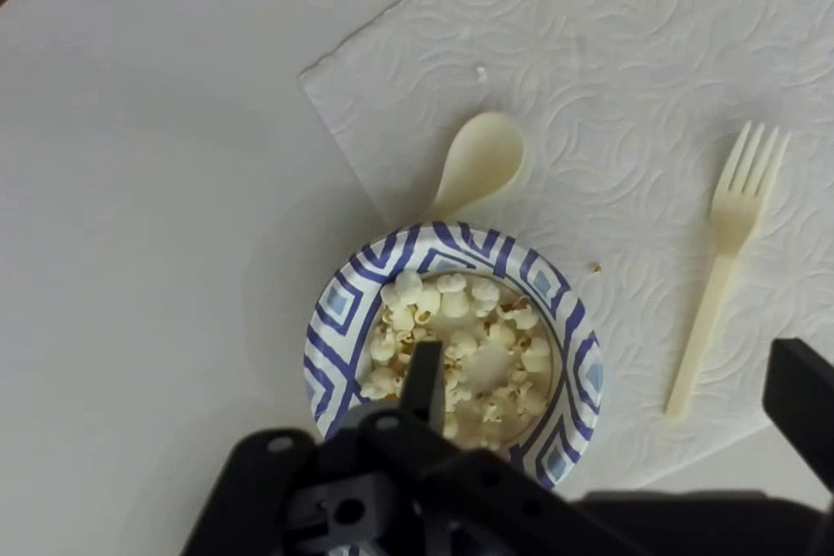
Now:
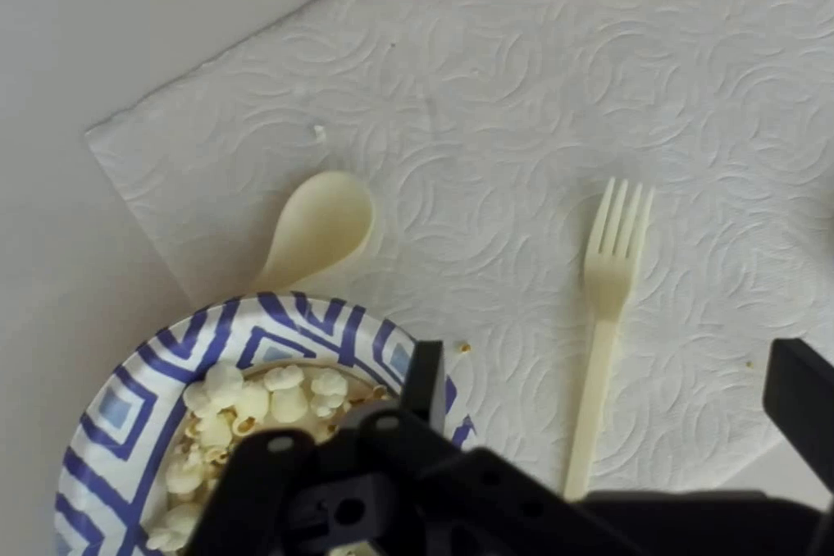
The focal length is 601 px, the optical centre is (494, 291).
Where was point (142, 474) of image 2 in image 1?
[354, 346]
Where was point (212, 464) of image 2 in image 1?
[401, 342]
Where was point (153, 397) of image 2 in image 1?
[361, 293]
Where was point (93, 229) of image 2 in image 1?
[310, 156]
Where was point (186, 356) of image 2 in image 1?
[382, 266]
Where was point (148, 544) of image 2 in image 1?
[361, 393]
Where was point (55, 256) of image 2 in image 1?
[286, 177]
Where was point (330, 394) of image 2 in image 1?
[485, 299]
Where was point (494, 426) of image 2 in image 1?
[617, 335]
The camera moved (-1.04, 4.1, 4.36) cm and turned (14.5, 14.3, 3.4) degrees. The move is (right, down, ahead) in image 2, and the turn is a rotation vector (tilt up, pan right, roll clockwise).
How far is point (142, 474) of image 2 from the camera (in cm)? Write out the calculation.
Match in image 1: (354, 346)
Lens distortion: small
Corrected for the turn = (354, 346) rotated by (-14.5, -14.3, -3.4) degrees = (176, 536)
Disparity in y = 536 − 474 = 62 px
Pixels from centre = 536 − 291 = 245 px
Depth = (focal length × move down − pixels from centre × move ahead) / disparity = (601 × 4.1 − 245 × 4.36) / 62 = (2464.1 − 1068.2) / 62 = 1395.9 / 62 = 22.5 cm
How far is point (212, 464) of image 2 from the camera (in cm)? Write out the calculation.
Match in image 1: (401, 342)
Lens distortion: small
Corrected for the turn = (401, 342) rotated by (-14.5, -14.3, -3.4) degrees = (235, 524)
Disparity in y = 524 − 464 = 60 px
Pixels from centre = 524 − 291 = 233 px
Depth = (focal length × move down − pixels from centre × move ahead) / disparity = (601 × 4.1 − 233 × 4.36) / 60 = (2464.1 − 1015.88) / 60 = 1448.22 / 60 = 24.1 cm
